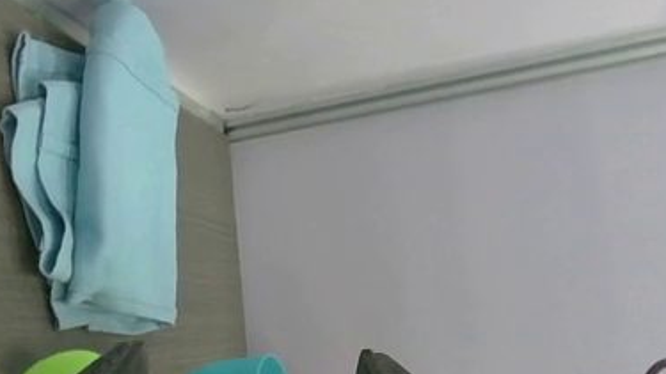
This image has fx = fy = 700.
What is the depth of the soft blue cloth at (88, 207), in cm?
63.2
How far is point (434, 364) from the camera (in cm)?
97.4
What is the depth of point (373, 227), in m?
1.019
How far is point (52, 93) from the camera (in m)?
0.591
